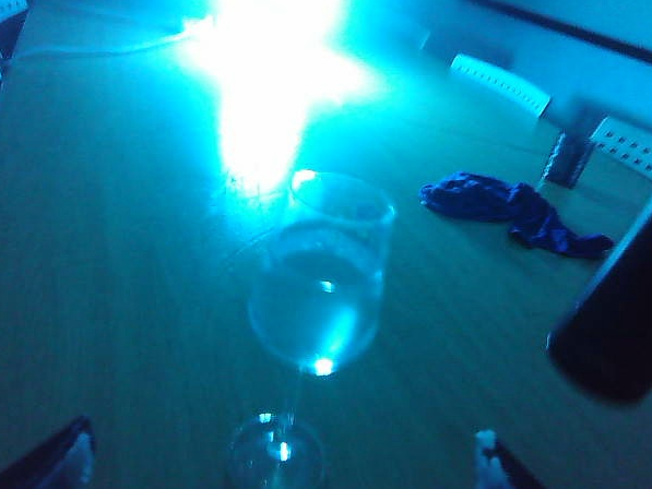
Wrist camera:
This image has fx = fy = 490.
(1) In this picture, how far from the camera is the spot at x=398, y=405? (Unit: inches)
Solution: 17.3 in
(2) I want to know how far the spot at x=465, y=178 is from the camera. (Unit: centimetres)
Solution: 88.1 cm
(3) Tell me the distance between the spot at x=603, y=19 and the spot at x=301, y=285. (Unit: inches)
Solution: 96.3 in
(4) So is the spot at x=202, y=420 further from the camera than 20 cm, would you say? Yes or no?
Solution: Yes
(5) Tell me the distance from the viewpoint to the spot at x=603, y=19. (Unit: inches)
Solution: 84.0 in
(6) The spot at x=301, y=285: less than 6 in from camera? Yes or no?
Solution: No
